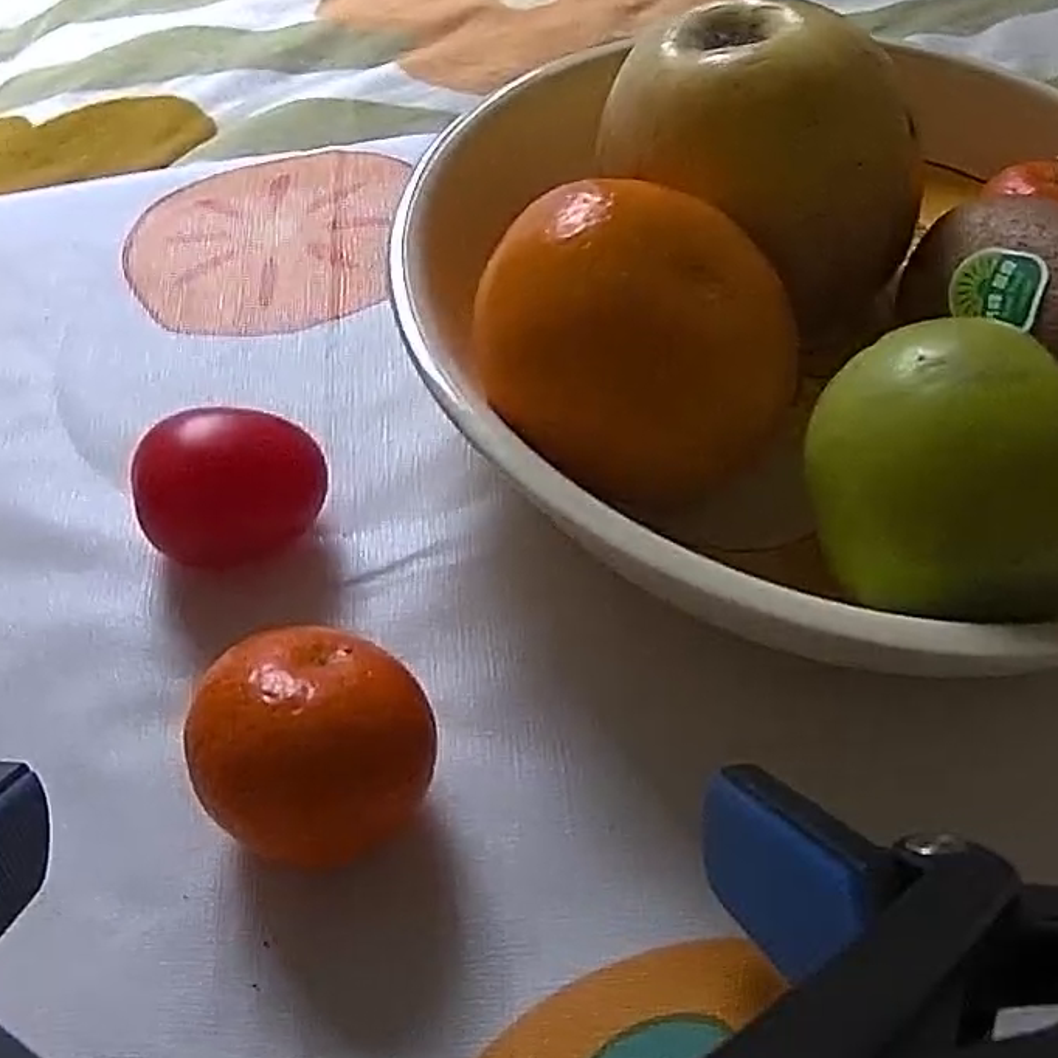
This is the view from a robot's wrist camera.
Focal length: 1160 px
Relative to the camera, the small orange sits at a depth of 15.9 cm.
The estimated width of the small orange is 3.7 cm.
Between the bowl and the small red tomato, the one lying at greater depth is the small red tomato.
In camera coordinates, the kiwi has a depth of 17.6 cm.
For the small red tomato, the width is 3.6 cm.
